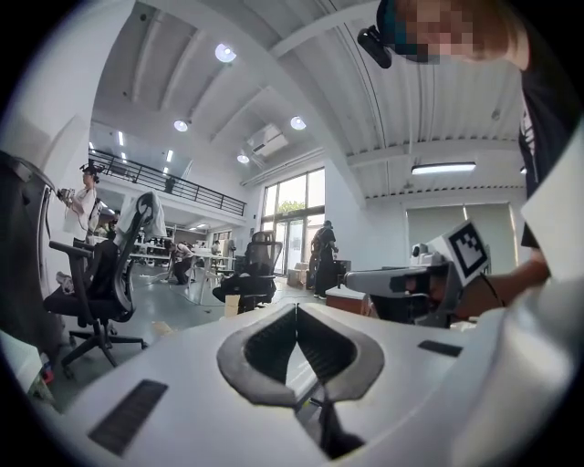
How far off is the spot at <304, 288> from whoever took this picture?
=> 3.74 meters
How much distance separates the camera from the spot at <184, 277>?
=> 2.55 meters
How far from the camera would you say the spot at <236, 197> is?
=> 6.43 meters
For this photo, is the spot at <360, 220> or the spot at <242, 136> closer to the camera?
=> the spot at <360, 220>
